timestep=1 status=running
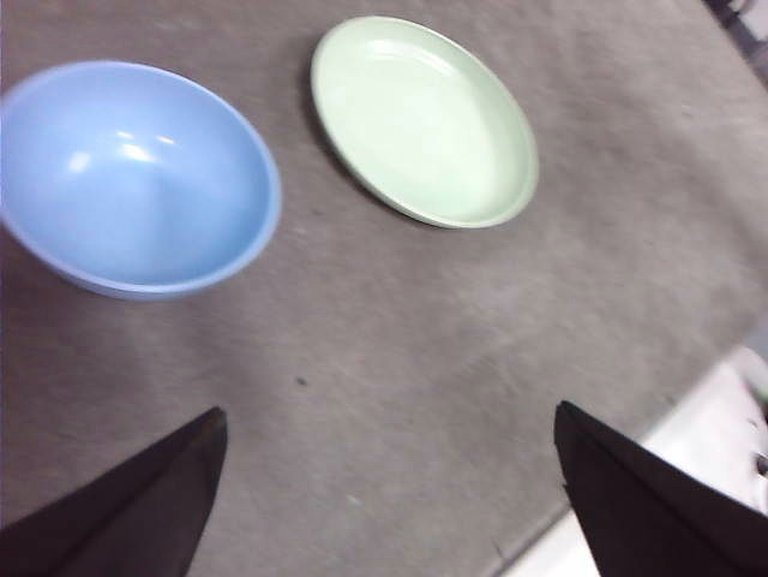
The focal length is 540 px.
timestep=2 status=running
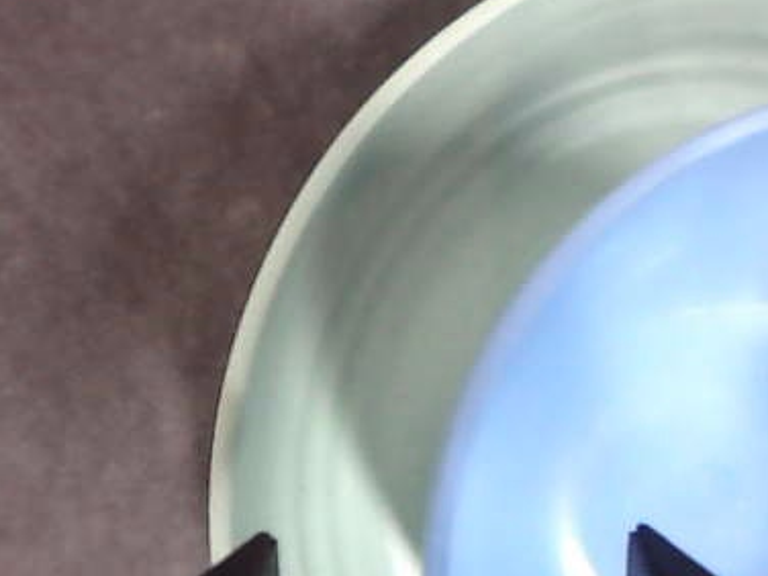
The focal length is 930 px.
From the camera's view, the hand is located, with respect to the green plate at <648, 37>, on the left.
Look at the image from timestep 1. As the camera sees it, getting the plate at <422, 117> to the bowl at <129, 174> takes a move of 18.0cm to the left, 7.9cm down and 14.1cm back.
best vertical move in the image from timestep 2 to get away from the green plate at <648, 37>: down
